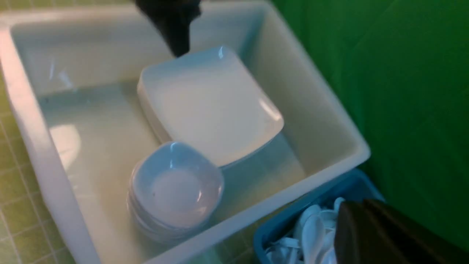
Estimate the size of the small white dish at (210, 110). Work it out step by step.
Actual size ≈ 24.8 cm
Edges: (170, 60), (243, 157)
Size in pixels = √((243 − 170)² + (157 − 60)²) = 121 px
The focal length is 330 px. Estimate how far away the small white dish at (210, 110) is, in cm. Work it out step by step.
Depth = focal length × actual size ÷ size in pixels = 330 × 24.8 ÷ 121 = 67.6 cm
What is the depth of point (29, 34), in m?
0.489
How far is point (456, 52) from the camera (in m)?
0.492
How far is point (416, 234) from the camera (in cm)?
8.8
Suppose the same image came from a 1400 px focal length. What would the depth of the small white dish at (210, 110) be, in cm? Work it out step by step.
Depth = focal length × actual size ÷ size in pixels = 1400 × 24.8 ÷ 121 = 286.9 cm
